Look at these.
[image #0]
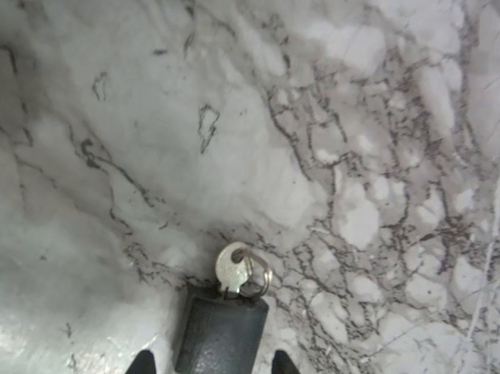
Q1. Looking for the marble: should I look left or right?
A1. Right.

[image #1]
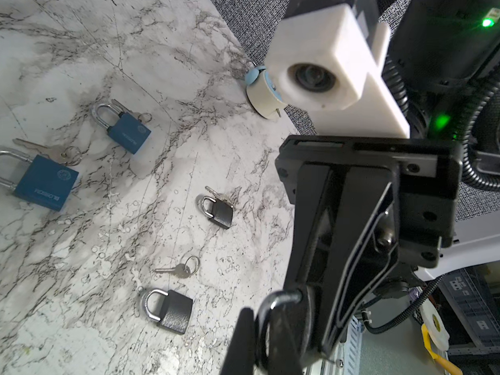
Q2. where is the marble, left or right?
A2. Left.

